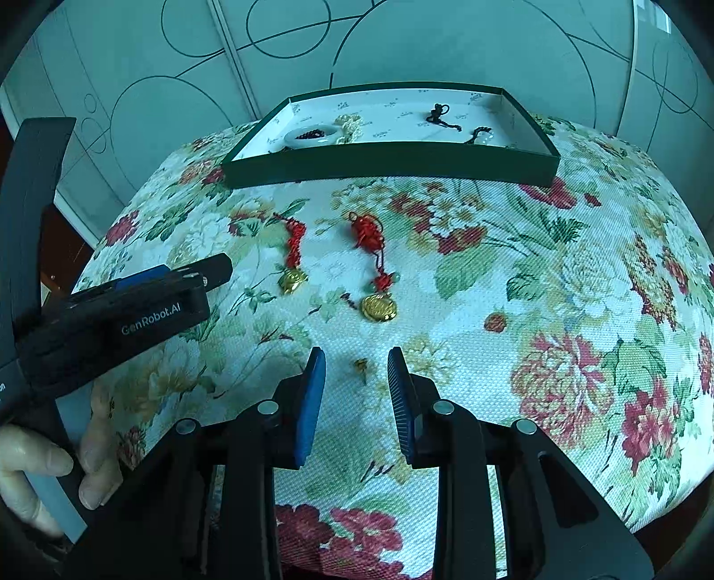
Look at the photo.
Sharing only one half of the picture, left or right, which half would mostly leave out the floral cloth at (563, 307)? left
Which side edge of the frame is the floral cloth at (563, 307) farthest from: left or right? left
